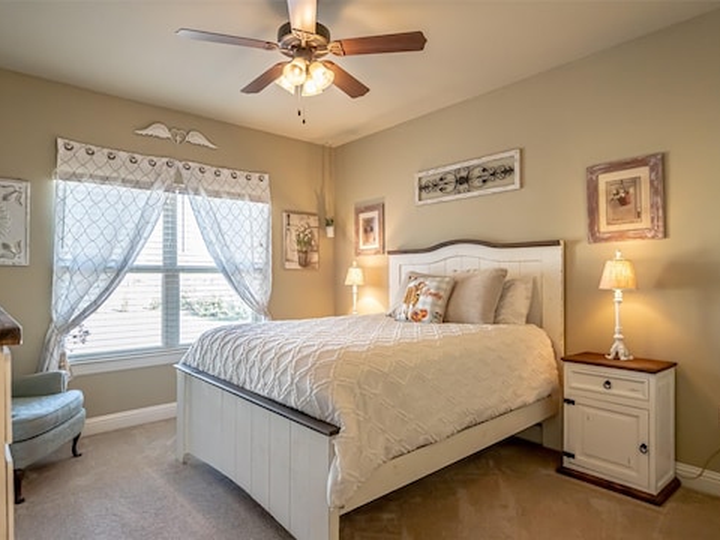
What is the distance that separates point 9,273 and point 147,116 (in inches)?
64.5

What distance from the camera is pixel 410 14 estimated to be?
2.48 meters

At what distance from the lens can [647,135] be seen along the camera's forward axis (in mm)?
2775

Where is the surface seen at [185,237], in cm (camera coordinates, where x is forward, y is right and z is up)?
(388, -160, 29)

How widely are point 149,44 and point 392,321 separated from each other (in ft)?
8.01

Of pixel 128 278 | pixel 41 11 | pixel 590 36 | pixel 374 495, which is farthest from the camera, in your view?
pixel 128 278

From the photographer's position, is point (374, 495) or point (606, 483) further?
point (606, 483)

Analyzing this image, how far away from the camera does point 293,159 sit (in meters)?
4.64

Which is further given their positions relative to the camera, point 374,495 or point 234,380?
point 234,380

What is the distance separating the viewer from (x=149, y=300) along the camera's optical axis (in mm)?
3686

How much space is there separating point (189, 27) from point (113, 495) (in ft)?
8.90

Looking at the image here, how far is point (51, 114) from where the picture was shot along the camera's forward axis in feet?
10.3

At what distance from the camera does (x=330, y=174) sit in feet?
16.3

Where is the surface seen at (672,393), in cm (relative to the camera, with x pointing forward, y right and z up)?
(264, 180, -72)

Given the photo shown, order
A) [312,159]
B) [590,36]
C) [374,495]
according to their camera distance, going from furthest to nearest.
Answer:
1. [312,159]
2. [590,36]
3. [374,495]

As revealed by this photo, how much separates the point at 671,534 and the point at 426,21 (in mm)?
2900

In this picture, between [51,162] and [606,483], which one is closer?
[606,483]

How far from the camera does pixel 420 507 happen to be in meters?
2.29

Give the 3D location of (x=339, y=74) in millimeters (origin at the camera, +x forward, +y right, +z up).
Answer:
(2452, -120, 1100)

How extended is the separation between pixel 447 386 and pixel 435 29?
206 centimetres

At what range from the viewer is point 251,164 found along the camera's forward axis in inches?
168

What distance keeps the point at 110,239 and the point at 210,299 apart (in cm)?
104

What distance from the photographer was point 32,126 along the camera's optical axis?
10.1 feet
